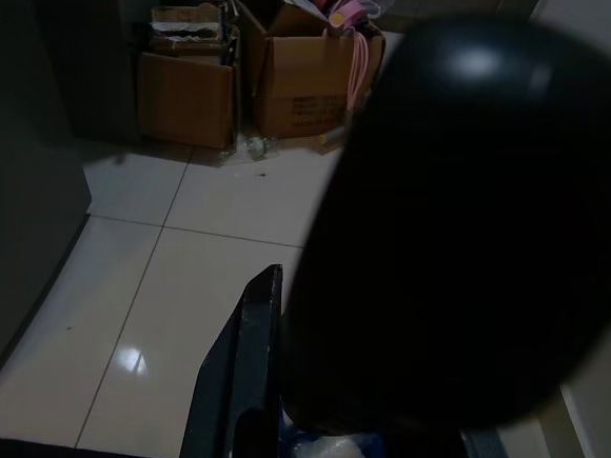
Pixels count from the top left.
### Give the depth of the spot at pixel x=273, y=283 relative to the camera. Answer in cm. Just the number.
9.2

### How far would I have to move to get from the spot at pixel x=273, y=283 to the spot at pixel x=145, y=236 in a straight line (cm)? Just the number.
97.0

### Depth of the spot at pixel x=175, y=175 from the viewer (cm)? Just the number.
113.5

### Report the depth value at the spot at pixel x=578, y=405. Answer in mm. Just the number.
779

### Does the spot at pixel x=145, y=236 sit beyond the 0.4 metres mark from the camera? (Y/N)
Y

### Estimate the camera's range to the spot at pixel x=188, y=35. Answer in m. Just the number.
1.007

